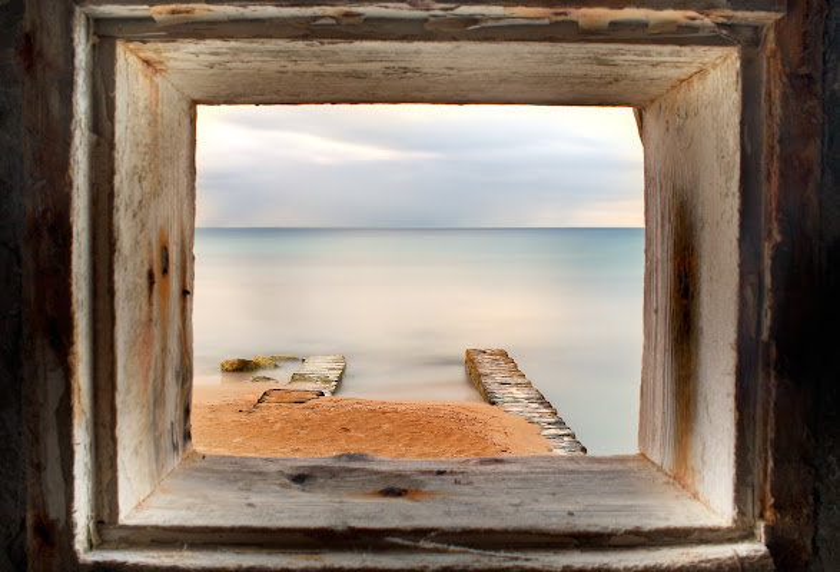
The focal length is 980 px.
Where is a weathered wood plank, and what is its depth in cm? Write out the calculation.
Position in the image: (421, 501)
Edge pixels: (106, 529), (741, 535)
Span in pixels = √((741 - 106)² + (535 - 529)²) = 635 px
True span ≈ 72.0 cm
Depth = focal length · true span / span in pixels = 980 · 72.0 / 635 = 111.1 cm
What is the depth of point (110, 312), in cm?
106.8
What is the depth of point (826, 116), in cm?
105.3
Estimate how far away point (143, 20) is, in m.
1.066
